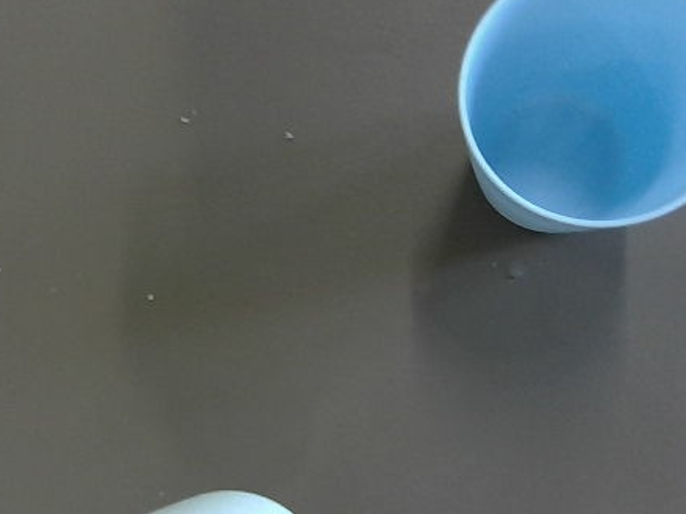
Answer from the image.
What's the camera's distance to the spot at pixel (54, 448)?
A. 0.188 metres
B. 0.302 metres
B
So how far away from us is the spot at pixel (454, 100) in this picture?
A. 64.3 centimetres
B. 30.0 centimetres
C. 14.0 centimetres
B
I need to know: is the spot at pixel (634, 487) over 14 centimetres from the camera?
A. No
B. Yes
B
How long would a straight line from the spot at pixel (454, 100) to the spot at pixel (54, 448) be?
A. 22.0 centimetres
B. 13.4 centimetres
A
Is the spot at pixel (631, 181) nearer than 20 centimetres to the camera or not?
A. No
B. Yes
A
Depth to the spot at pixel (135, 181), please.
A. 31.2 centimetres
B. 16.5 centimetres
A
